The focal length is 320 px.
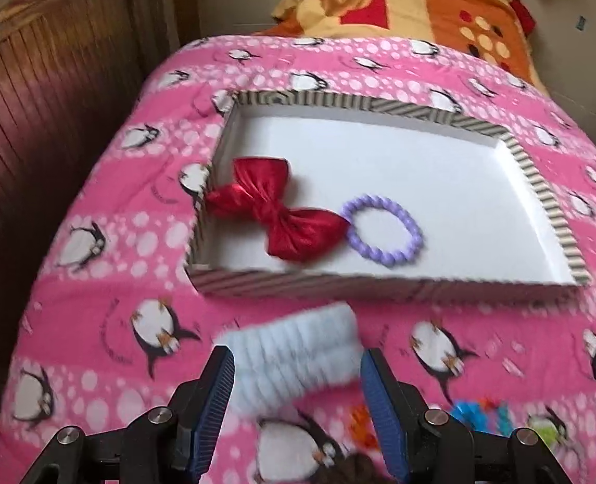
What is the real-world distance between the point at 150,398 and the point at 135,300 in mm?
73

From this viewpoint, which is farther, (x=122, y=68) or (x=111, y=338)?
(x=122, y=68)

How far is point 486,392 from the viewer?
17.7 cm

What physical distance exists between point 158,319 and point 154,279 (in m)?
0.03

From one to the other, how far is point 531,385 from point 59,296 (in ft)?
1.24

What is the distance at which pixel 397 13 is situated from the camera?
0.46 metres

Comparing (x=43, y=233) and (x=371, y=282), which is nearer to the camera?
(x=371, y=282)

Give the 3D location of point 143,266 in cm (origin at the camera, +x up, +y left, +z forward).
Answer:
(-1.6, 11.6, 22.2)

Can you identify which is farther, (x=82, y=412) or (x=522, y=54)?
(x=522, y=54)

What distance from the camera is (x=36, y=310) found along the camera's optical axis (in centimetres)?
19.4

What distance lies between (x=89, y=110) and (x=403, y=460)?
23.29 inches

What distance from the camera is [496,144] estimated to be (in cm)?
34.4

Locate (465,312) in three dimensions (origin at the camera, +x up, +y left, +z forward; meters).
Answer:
(-0.050, -0.126, 0.214)

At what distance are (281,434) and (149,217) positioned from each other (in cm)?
19.6

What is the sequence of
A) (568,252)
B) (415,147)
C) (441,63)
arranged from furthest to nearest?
1. (441,63)
2. (415,147)
3. (568,252)

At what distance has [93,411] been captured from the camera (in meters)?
0.15

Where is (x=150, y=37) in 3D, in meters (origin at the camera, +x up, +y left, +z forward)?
(0.452, 0.310, 0.537)

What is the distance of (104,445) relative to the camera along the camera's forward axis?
61mm

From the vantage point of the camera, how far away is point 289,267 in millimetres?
228

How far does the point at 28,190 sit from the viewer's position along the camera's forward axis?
12.17 inches

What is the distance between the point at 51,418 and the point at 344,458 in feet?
0.64

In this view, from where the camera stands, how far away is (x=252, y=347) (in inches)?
6.14

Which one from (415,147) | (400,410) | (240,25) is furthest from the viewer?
(240,25)
